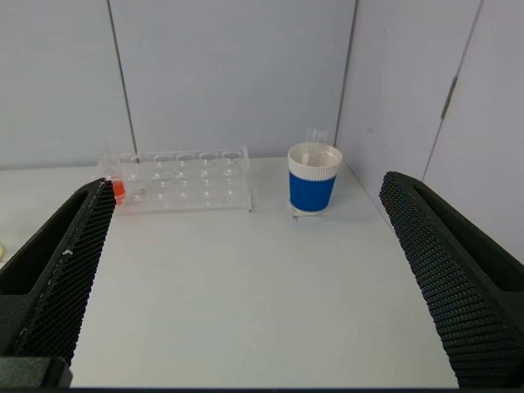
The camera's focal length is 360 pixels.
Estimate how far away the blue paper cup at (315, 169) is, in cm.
53.7
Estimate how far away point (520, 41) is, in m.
0.283
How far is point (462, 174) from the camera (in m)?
0.357
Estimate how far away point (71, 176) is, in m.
0.666
